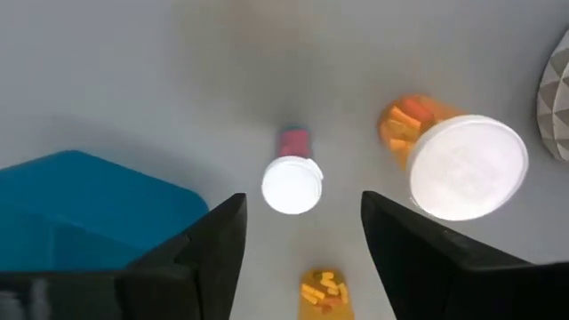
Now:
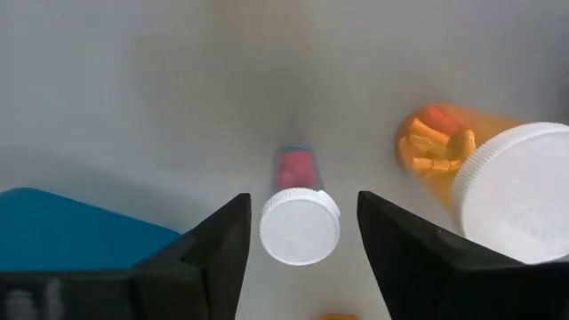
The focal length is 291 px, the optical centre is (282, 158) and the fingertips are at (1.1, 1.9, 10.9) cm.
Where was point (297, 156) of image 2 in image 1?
[295, 133]
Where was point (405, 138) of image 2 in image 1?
[385, 121]
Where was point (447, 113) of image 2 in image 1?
[421, 103]
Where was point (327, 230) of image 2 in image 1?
[312, 188]
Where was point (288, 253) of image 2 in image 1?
[283, 206]
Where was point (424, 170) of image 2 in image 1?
[399, 149]
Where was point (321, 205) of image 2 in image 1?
[308, 169]
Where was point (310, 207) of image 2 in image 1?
[300, 170]
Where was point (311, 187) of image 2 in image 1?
[303, 155]
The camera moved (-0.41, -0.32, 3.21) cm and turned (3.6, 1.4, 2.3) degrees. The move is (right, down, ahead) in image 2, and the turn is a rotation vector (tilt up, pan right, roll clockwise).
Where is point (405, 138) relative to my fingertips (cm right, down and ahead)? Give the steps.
In image 1: (385, 121)
Lens distortion: small
With the camera's turn undone = (385, 121) rotated by (-3.6, -1.4, -2.3) degrees = (375, 136)
Disparity in x = 375 - 405 = -30 px
Pixels from centre = 375 - 282 = 93 px
Depth = (focal length × move right - pixels from centre × move ahead) / disparity = (291 × (-0.41) - 93 × 3.21) / (-30) = (-119.31 - 298.53) / (-30) = -417.84 / (-30) = 13.9 cm
Right of the camera = (x - centre x) × depth / focal length = (405 - 282) × 13.9 / 291 = 5.9 cm
Down from the camera = (y - centre y) × depth / focal length = (138 - 158) × 13.9 / 291 = -1.0 cm
From the fingertips = (right, down, depth) - fingertips = (5.9, -1.0, 13.9) - (1.1, 1.9, 10.9) = (4.8, -2.9, 3.0) cm
If I closed now, would that point be between the fingertips? no
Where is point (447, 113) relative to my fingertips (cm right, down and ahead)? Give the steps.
In image 1: (421, 103)
Lens distortion: small
With the camera's turn undone = (421, 103) rotated by (-3.6, -1.4, -2.3) degrees = (409, 117)
Disparity in x = 409 - 447 = -38 px
Pixels from centre = 409 - 282 = 127 px
Depth = (focal length × move right - pixels from centre × move ahead) / disparity = (291 × (-0.41) - 127 × 3.21) / (-38) = (-119.31 - 407.67) / (-38) = -526.98 / (-38) = 13.9 cm
Right of the camera = (x - centre x) × depth / focal length = (447 - 282) × 13.9 / 291 = 7.9 cm
Down from the camera = (y - centre y) × depth / focal length = (113 - 158) × 13.9 / 291 = -2.1 cm
From the fingertips = (right, down, depth) - fingertips = (7.9, -2.1, 13.9) - (1.1, 1.9, 10.9) = (6.8, -4.0, 3.0) cm
If I closed now, would that point be between the fingertips? no
